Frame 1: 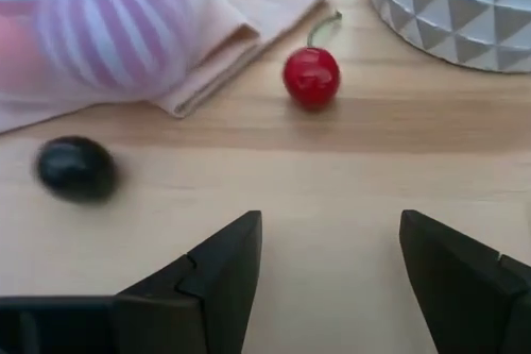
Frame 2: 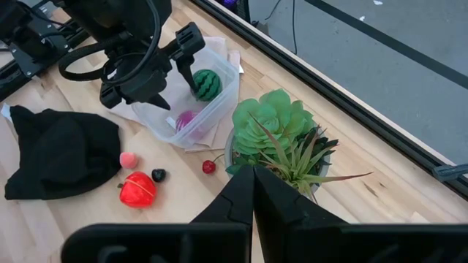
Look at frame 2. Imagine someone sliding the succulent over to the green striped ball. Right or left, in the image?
Left.
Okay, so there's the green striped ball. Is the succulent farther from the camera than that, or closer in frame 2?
Closer.
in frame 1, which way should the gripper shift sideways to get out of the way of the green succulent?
Left.
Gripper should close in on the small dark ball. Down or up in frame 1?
Up.
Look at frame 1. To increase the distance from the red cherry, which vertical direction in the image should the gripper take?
Down.
